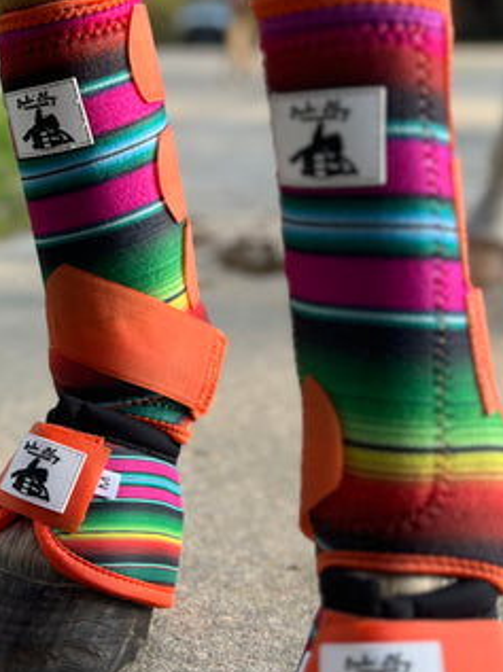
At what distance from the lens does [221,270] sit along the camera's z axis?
2.98 meters

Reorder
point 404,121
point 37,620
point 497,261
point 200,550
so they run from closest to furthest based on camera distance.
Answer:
point 404,121 → point 37,620 → point 200,550 → point 497,261

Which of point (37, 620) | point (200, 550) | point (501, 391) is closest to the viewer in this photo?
point (37, 620)

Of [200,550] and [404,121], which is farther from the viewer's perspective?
[200,550]

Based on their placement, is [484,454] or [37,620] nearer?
[484,454]

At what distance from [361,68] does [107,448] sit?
0.46 m

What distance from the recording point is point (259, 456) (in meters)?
1.76

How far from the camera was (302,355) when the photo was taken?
89 centimetres

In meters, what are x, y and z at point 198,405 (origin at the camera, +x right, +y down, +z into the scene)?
(-0.05, 0.07, 1.20)

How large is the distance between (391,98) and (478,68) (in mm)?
11502

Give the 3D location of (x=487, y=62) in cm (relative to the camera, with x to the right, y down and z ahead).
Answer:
(244, -283, 1335)

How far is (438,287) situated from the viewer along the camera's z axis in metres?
0.85

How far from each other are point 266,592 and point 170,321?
34 cm

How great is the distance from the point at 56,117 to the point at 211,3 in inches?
1337

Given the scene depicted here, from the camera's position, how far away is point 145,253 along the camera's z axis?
3.81ft

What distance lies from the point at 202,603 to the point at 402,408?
1.75 ft

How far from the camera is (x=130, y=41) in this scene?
1.13 metres

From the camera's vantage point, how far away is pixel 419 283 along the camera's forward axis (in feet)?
2.78

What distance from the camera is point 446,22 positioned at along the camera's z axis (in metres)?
0.85

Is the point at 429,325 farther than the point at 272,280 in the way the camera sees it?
No

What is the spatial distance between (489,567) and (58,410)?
1.54 ft

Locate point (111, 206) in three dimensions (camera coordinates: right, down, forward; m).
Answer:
(-0.13, -0.12, 1.14)

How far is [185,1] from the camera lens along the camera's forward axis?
128 ft
